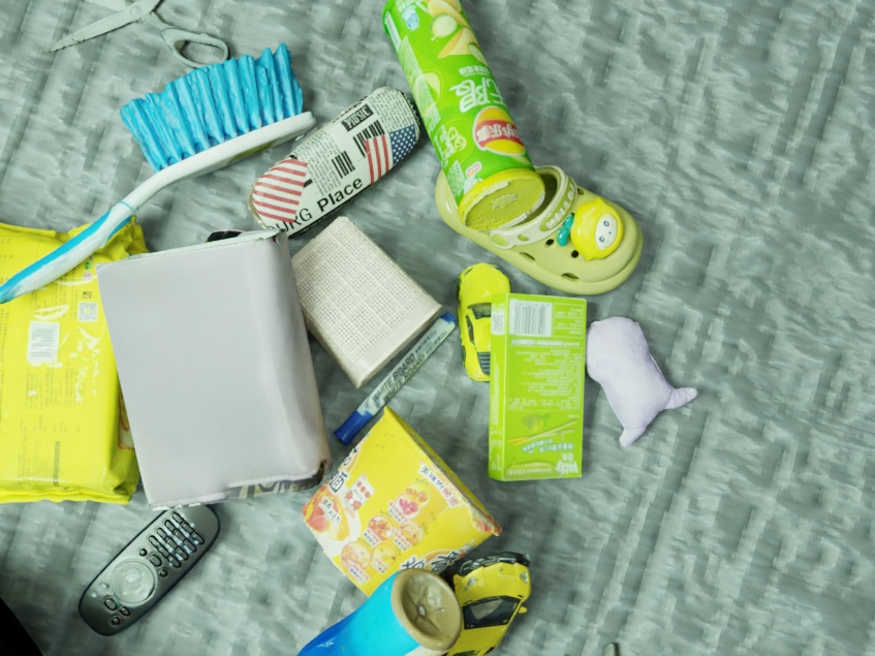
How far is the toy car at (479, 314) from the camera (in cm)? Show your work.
Endpoints: (494, 265), (468, 376)
Physical size ≈ 10.0 cm
Size in pixels = sqrt((494 - 468)^2 + (376 - 265)^2) = 114 px
Focal length ≈ 950 px
Distance = focal length * physical size / size in pixels = 950 * 10.0 / 114 = 83.3 cm
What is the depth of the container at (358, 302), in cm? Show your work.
Endpoints: (305, 244), (402, 351)
Physical size ≈ 11.9 cm
Size in pixels = sqrt((402 - 305)^2 + (351 - 244)^2) = 144 px
Distance = focal length * physical size / size in pixels = 950 * 11.9 / 144 = 78.5 cm
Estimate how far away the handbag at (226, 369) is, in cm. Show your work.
Endpoints: (192, 244), (244, 497)
Physical size ≈ 20.1 cm
Size in pixels = sqrt((244 - 192)^2 + (497 - 244)^2) = 258 px
Distance = focal length * physical size / size in pixels = 950 * 20.1 / 258 = 74.0 cm
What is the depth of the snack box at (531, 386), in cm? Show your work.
Endpoints: (539, 295), (536, 480)
Physical size ≈ 15.7 cm
Size in pixels = sqrt((539 - 536)^2 + (480 - 295)^2) = 185 px
Distance = focal length * physical size / size in pixels = 950 * 15.7 / 185 = 80.6 cm
